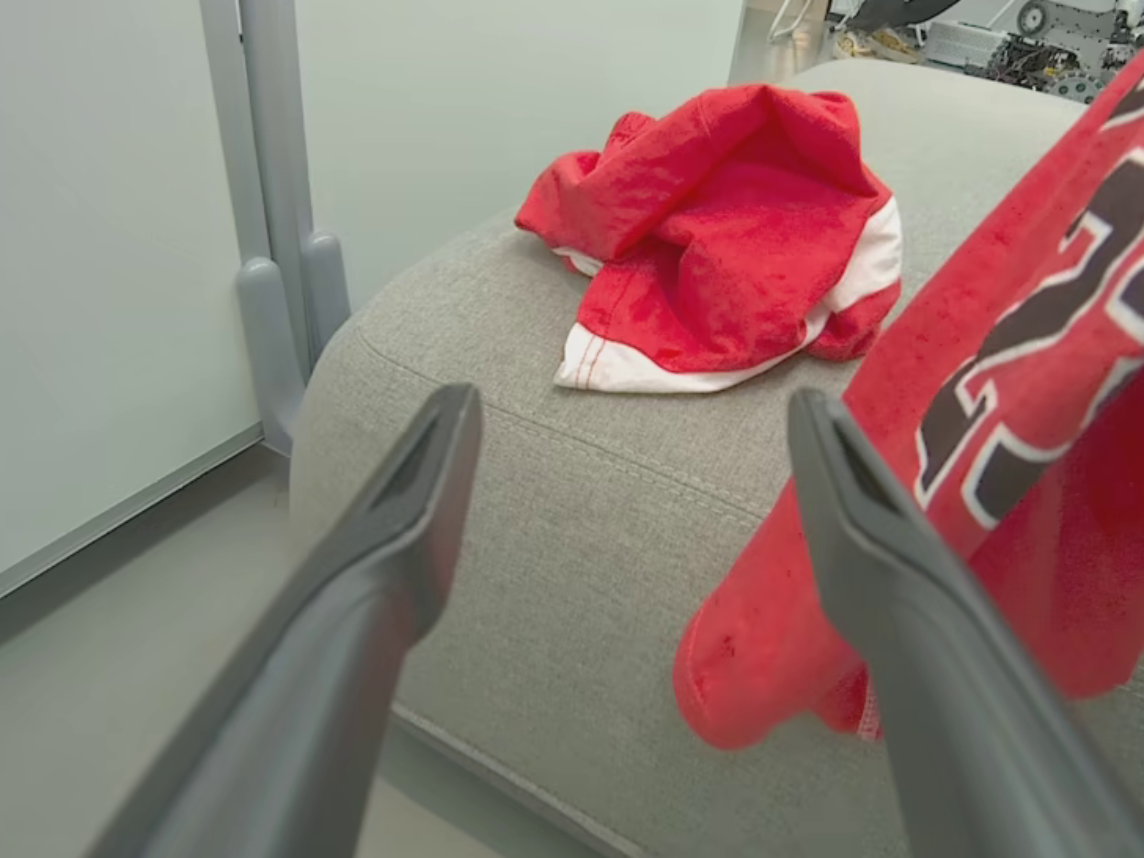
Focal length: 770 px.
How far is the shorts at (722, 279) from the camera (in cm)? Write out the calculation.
Physical size ≈ 12.3 cm
Edge pixels: (680, 107), (746, 377)
Size in the image = √((746 - 680)² + (377 - 107)²) = 278 px
Depth = focal length · physical size / size in the image = 770 · 12.3 / 278 = 34.1 cm
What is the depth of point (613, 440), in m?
0.339
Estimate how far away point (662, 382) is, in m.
0.345
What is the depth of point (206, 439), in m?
0.660
